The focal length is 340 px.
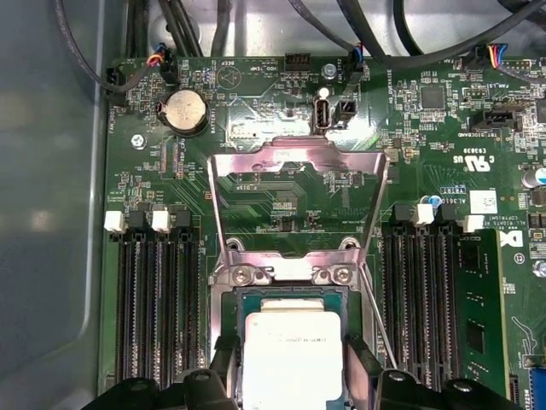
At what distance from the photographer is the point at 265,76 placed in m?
0.17

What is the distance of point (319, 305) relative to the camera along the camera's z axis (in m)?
0.15

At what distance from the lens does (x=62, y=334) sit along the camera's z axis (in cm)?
13.4

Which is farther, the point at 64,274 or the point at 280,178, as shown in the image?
the point at 280,178

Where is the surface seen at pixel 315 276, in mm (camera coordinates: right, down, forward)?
(20, 31, 156)

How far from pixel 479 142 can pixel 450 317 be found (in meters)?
0.09

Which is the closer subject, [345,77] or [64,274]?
[64,274]

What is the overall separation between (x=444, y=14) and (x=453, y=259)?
13.6 centimetres

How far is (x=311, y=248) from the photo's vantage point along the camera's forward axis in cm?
16.2

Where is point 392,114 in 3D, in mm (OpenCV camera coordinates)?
(61, -47, 168)

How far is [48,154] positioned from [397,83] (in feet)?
0.52

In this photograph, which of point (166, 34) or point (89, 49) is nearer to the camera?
point (89, 49)

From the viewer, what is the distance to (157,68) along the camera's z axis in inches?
6.68

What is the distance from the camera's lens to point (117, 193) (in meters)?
0.16

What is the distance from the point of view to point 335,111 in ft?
0.54

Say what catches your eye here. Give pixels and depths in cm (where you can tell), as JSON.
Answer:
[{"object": "cpu cover", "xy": [294, 154]}, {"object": "memory stick", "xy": [482, 308], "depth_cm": 13.7}, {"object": "thin wire locking lever", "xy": [375, 312]}]

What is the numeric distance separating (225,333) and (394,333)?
78 millimetres

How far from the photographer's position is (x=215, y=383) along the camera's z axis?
0.10 meters
